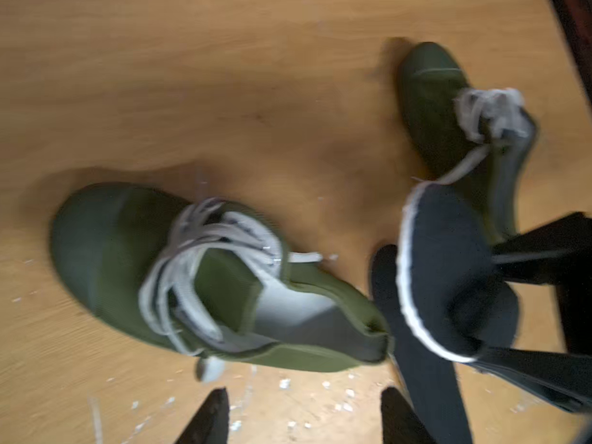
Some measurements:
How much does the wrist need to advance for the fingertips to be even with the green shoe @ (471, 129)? 24.7 centimetres
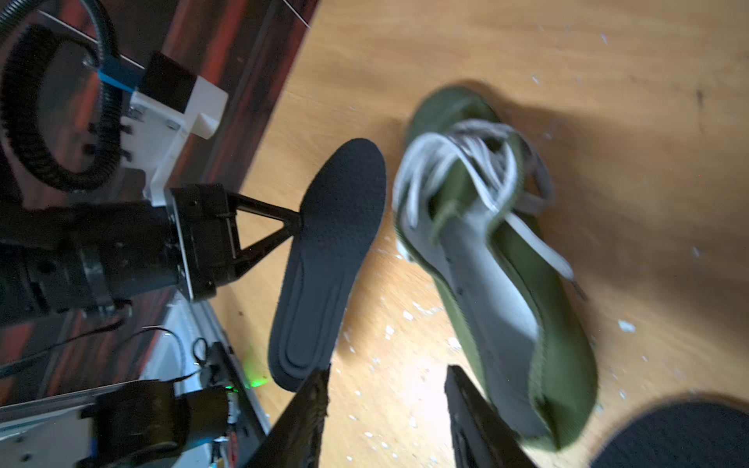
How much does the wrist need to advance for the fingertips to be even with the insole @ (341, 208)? 15.5 centimetres
